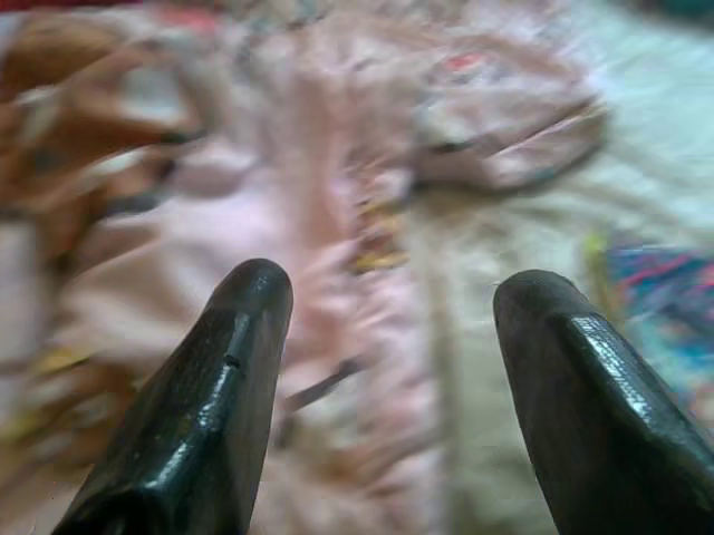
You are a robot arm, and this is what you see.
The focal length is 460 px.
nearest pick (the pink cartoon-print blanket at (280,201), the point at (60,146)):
The point at (60,146)
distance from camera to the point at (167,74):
30.6 cm
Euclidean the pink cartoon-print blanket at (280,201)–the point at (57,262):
15.5 cm
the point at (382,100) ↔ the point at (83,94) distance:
23.8 cm
